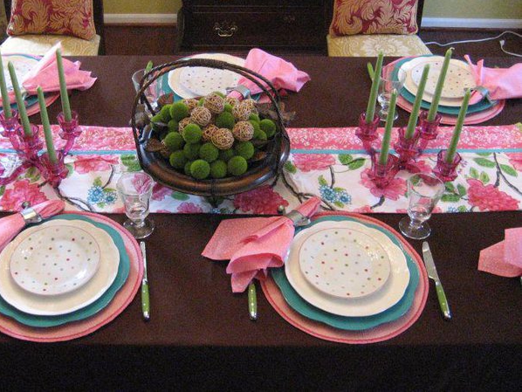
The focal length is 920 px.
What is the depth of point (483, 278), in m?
2.12
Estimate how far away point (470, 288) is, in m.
2.10
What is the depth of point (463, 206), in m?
2.32
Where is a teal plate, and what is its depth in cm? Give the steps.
Location: (351, 320)
Edge pixels: (285, 298), (417, 285)
Apparent span = √((417 − 285)² + (298 − 285)²) = 133 px
Physical span ≈ 29.5 cm
Distance = focal length × physical span / apparent span = 920 × 29.5 / 133 = 204.1 cm
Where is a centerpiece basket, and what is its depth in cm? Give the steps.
Location: (209, 184)
Edge pixels: (133, 111), (283, 163)
Apparent span = √((283 − 133)² + (163 − 111)²) = 159 px
Physical span ≈ 39.1 cm
Distance = focal length × physical span / apparent span = 920 × 39.1 / 159 = 226.2 cm
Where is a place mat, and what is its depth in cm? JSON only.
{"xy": [71, 326], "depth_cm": 202.9}
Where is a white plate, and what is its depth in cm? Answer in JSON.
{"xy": [66, 298], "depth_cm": 207.5}
